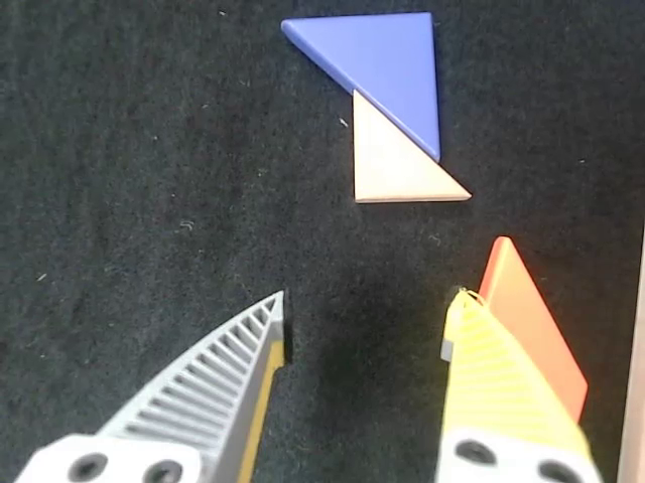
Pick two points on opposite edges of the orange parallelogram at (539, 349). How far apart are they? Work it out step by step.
Real size ≈ 5.3 cm
Opposite edges: (490, 256), (578, 422)
Size in the image = √((578 − 490)² + (422 − 256)²) = 188 px
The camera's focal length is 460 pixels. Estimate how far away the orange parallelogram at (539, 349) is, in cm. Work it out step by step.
Distance = focal length × real size / size in the image = 460 × 5.3 / 188 = 13.0 cm
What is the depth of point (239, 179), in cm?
15.1
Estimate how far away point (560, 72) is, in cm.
14.6
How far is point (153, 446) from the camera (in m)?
0.073
